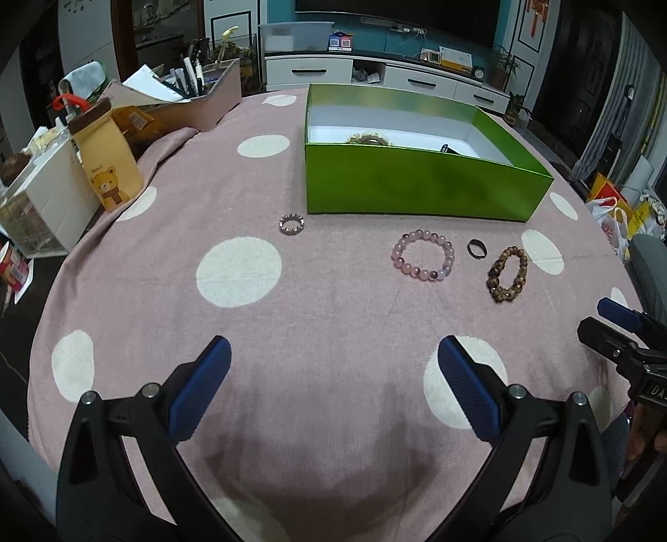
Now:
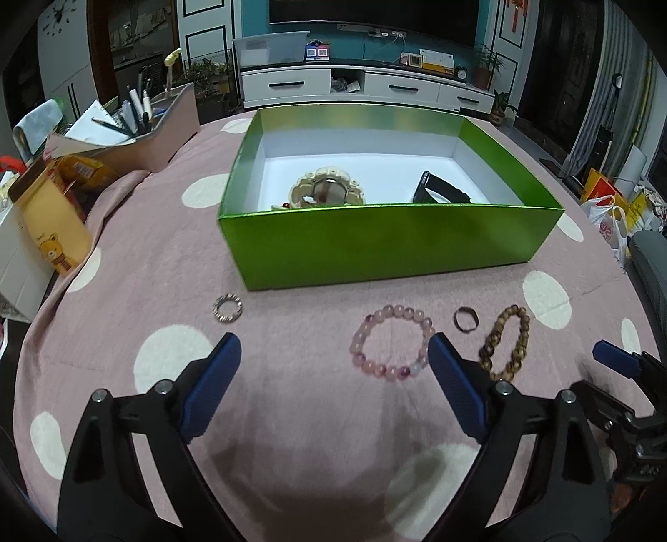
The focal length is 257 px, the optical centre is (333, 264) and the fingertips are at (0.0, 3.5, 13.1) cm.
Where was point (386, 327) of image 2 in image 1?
[417, 245]
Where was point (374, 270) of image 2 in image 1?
[406, 207]
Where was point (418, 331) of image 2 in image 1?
[441, 251]
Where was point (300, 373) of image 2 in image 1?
[353, 270]
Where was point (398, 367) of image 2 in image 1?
[429, 271]
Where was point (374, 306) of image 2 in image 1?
[408, 230]
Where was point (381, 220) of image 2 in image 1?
[418, 161]
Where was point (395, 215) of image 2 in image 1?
[426, 162]
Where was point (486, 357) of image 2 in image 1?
[494, 275]
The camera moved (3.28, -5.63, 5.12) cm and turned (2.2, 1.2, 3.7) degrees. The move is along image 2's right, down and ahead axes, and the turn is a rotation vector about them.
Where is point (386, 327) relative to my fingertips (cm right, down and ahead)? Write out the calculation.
In image 1: (417, 245)
Lens distortion: small
Without the rotation = (417, 245) rotated by (-2.2, -1.2, -3.7) degrees = (410, 250)
Parallax in y = 250 - 327 = -77 px
Pixels from centre = 250 - 264 = -14 px
Depth = (focal length * move down - pixels from centre * move ahead) / parallax = (257 * (-5.63) - (-14) * 5.12) / (-77) = (-1446.91 - (-71.68)) / (-77) = -1375.23 / (-77) = 17.9 cm
Right of the camera: about 3.8 cm
Down from the camera: about 4.6 cm
From the fingertips = (right, down, depth) - fingertips = (3.8, 4.6, 17.9) - (0.0, 3.5, 13.1) = (3.8, 1.1, 4.8) cm
Between the fingers? no
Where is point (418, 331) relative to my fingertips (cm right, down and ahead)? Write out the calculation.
In image 1: (441, 251)
Lens distortion: too large to triangulate
Estimated depth: about 16.8 cm
Right of the camera: about 5.9 cm
Down from the camera: about 4.7 cm
From the fingertips = (right, down, depth) - fingertips = (5.9, 4.7, 16.8) - (0.0, 3.5, 13.1) = (5.9, 1.2, 3.7) cm
Between the fingers? no
